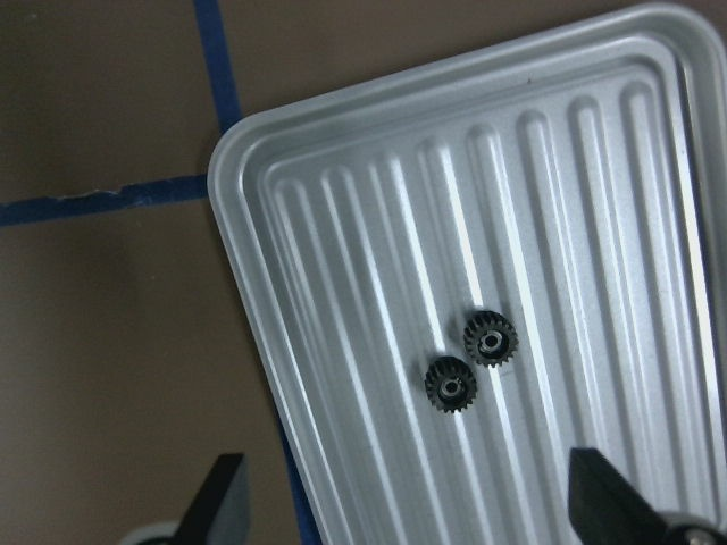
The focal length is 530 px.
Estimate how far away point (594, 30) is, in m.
0.192
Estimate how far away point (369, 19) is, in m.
0.201
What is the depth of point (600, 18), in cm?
19.1
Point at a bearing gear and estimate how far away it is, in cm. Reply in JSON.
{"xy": [450, 383], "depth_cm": 22.6}
